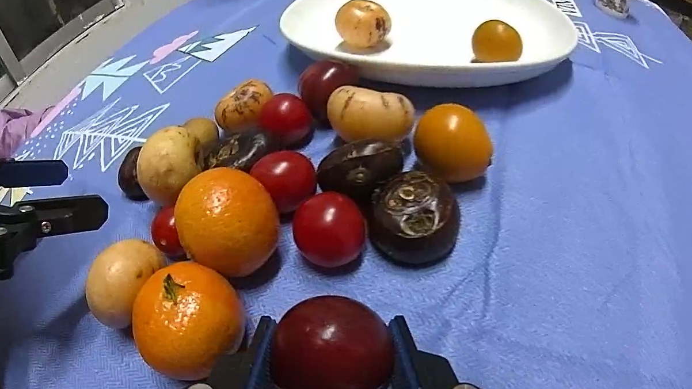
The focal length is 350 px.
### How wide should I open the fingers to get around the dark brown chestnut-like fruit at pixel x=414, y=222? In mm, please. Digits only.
37

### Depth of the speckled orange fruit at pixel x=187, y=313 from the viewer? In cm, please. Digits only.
11.2

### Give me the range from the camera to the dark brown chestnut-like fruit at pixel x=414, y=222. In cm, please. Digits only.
13.6

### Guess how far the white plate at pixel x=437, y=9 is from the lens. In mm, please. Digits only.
299

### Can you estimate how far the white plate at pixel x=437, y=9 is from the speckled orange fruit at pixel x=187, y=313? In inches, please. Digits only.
14.2

